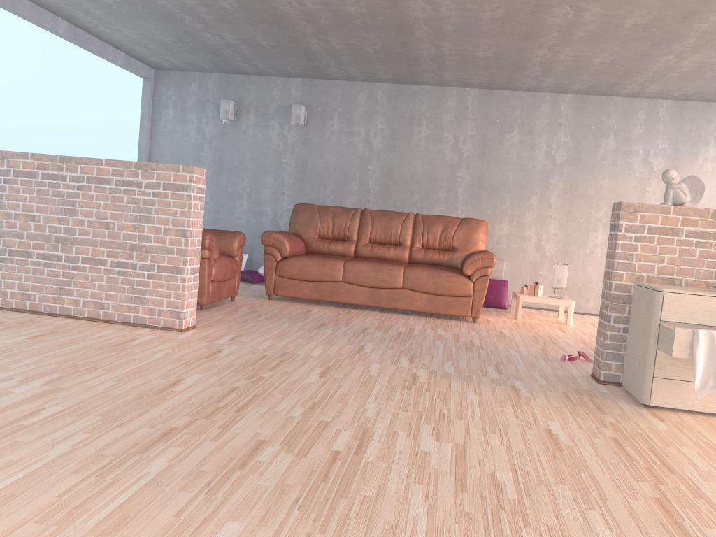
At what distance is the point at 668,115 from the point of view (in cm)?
685

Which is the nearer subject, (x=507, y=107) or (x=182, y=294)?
(x=182, y=294)

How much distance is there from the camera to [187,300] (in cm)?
400

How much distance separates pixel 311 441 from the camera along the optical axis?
2223 millimetres

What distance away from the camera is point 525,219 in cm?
715

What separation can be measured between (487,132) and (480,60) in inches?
50.7

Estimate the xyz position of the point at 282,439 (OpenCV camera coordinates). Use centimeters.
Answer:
(-27, 61, 222)

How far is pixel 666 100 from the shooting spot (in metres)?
6.85

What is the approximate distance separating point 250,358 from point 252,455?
141 cm

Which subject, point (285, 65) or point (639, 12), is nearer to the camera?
point (639, 12)

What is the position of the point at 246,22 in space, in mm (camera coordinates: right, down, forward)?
(-987, -2175, 5487)

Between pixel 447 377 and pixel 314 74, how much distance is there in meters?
4.84

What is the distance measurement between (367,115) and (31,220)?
4252 mm

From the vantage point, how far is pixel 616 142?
6.95m

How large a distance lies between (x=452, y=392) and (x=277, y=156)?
16.7 feet

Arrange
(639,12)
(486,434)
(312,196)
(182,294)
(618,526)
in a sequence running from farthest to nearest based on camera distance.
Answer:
(312,196)
(639,12)
(182,294)
(486,434)
(618,526)

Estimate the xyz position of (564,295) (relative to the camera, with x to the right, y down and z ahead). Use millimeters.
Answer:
(2375, 309, 7128)

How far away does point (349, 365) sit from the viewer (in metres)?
3.47

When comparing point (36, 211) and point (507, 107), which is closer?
point (36, 211)

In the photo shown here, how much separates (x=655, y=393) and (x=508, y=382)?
73 centimetres

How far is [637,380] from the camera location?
325 cm

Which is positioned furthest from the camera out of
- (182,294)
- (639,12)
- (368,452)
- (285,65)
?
(285,65)

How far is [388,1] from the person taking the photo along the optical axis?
4.64 m
